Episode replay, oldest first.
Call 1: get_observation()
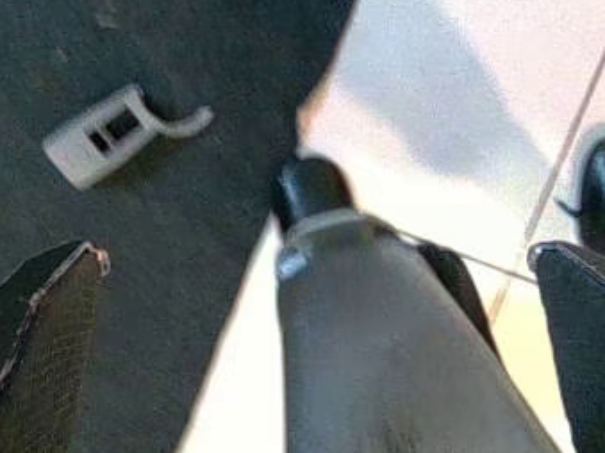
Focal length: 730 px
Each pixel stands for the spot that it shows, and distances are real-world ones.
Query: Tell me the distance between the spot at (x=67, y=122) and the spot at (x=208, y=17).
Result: The distance from the spot at (x=67, y=122) to the spot at (x=208, y=17) is 152 mm.
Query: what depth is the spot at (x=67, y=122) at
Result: Along the camera's viewing axis, the spot at (x=67, y=122) is 619 mm out.
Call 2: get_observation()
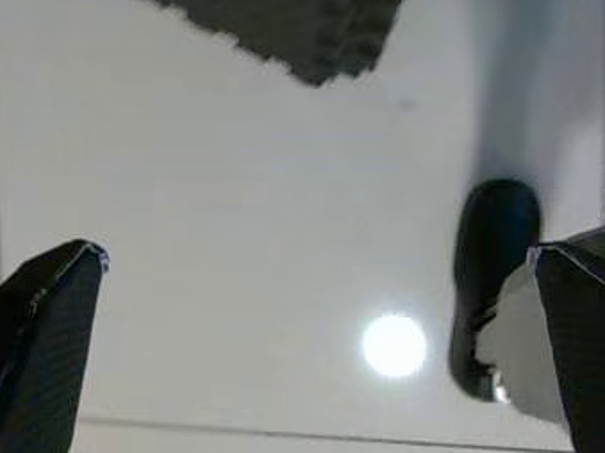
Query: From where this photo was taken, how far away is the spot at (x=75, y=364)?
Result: In camera coordinates, the spot at (x=75, y=364) has a depth of 98 mm.
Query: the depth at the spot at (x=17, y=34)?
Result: From the viewpoint of this photo, the spot at (x=17, y=34) is 649 mm away.
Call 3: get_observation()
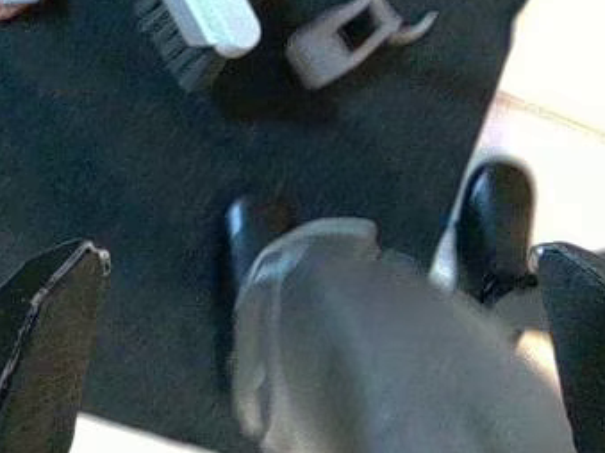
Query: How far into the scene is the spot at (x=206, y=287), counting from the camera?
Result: Seen from the camera, the spot at (x=206, y=287) lies at a depth of 650 mm.
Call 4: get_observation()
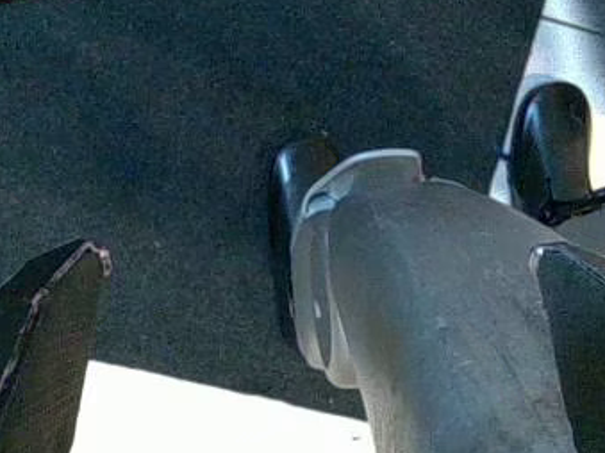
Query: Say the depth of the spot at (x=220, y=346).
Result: The spot at (x=220, y=346) appears at a camera distance of 661 mm.
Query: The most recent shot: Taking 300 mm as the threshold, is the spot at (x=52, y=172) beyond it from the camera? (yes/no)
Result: Yes.
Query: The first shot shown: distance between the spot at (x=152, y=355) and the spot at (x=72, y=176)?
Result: Straight-line distance, the spot at (x=152, y=355) to the spot at (x=72, y=176): 175 mm.
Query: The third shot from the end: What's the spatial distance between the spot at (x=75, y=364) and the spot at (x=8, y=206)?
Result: As the crow flies, the spot at (x=75, y=364) to the spot at (x=8, y=206) is 631 mm.
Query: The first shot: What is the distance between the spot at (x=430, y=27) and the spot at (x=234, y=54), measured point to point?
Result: The spot at (x=430, y=27) and the spot at (x=234, y=54) are 173 mm apart.
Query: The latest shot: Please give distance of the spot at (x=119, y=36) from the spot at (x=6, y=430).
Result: The direct distance between the spot at (x=119, y=36) and the spot at (x=6, y=430) works out to 575 mm.
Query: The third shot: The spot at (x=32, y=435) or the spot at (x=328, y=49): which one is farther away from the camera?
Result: As for the spot at (x=32, y=435) and the spot at (x=328, y=49), the farther away is the spot at (x=328, y=49).
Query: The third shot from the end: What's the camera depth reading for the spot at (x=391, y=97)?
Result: The spot at (x=391, y=97) lies at roughly 611 mm from the camera.
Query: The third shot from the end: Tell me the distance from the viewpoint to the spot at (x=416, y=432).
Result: The range from the camera to the spot at (x=416, y=432) is 671 mm.
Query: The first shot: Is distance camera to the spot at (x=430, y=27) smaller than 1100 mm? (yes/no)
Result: Yes.
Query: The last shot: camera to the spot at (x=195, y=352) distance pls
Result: The estimated depth of the spot at (x=195, y=352) from the camera is 660 mm.
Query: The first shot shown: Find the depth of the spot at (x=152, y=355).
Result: In camera coordinates, the spot at (x=152, y=355) has a depth of 658 mm.
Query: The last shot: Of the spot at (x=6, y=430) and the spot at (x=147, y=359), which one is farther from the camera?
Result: Of the spot at (x=147, y=359) and the spot at (x=6, y=430), the one farther from the camera is the spot at (x=147, y=359).
